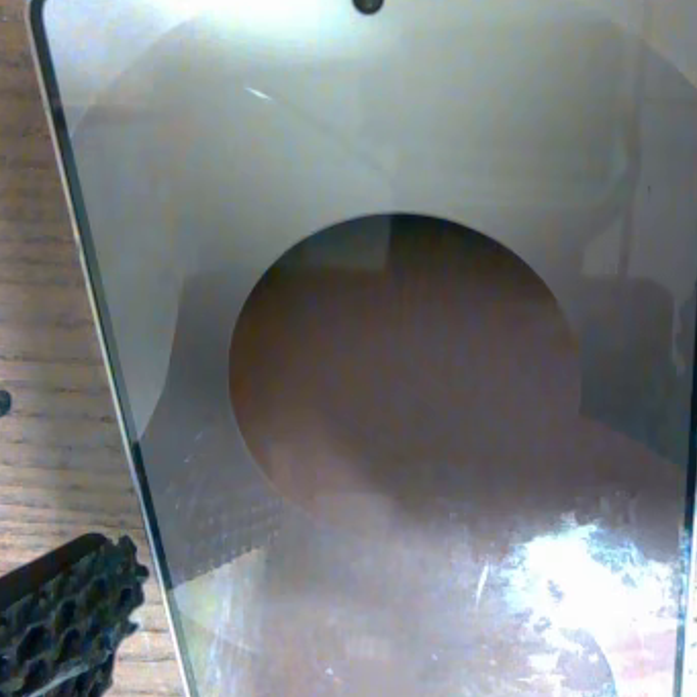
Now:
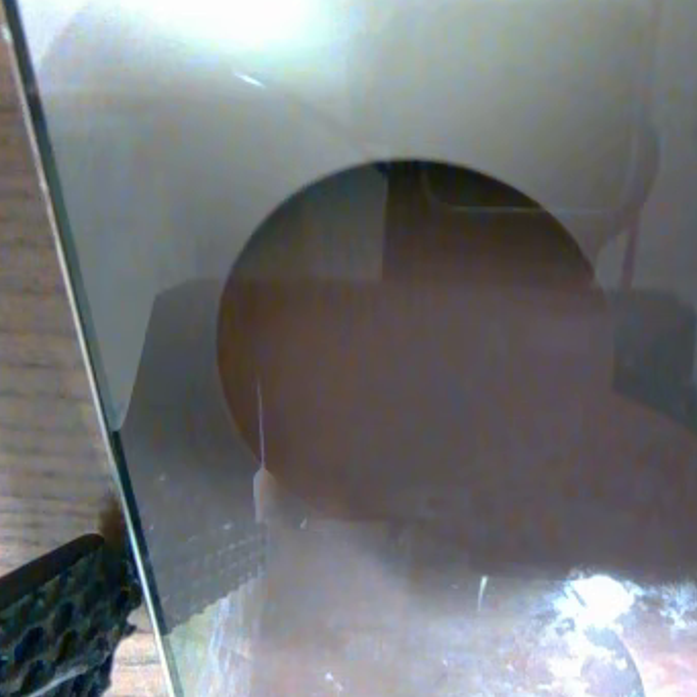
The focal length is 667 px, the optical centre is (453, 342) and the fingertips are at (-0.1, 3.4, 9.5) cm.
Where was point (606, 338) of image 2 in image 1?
[571, 368]
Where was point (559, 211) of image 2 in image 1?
[534, 253]
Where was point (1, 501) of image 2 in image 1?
[30, 512]
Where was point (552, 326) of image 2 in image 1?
[530, 353]
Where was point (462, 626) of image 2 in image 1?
[449, 624]
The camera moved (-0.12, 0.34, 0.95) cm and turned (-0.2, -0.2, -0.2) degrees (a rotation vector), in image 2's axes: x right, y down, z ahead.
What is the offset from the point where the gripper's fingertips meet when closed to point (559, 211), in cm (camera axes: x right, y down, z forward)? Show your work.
Same point in image 1: (534, 253)
Lens distortion: small
Corrected for the turn = (534, 253) rotated by (0.2, 0.2, 0.2) degrees = (537, 251)
Disparity in y = 251 - 211 = 40 px
Pixels from centre = 251 - 342 = -91 px
Depth = (focal length * move down - pixels from centre * move ahead) / disparity = (667 * 0.34 - (-91) * 0.95) / 40 = (226.78 - (-86.45)) / 40 = 313.23 / 40 = 7.8 cm
Right of the camera = (x - centre x) * depth / focal length = (559 - 453) * 7.8 / 667 = 1.2 cm
Down from the camera = (y - centre y) * depth / focal length = (211 - 342) * 7.8 / 667 = -1.5 cm
From the fingertips = (right, down, depth) - fingertips = (1.2, -1.5, 7.8) - (-0.1, 3.4, 9.5) = (1.3, -4.9, -1.7) cm
Between the fingers? no
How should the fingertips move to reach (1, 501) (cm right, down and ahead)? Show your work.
Same point in image 1: (30, 512)
Lens distortion: small
Corrected for the turn = (30, 512) rotated by (0.2, 0.2, 0.2) degrees = (33, 508)
Disparity in x = 33 - 1 = 32 px
Pixels from centre = 33 - 453 = -420 px
Depth = (focal length * move right - pixels from centre * move ahead) / disparity = (667 * (-0.12) - (-420) * 0.95) / 32 = (-80.04 - (-399)) / 32 = 318.96 / 32 = 10.0 cm
Right of the camera = (x - centre x) * depth / focal length = (1 - 453) * 10.0 / 667 = -6.8 cm
Down from the camera = (y - centre y) * depth / focal length = (501 - 342) * 10.0 / 667 = 2.4 cm
From the fingertips = (right, down, depth) - fingertips = (-6.8, 2.4, 10.0) - (-0.1, 3.4, 9.5) = (-6.7, -1.0, 0.5) cm
Between the fingers? no
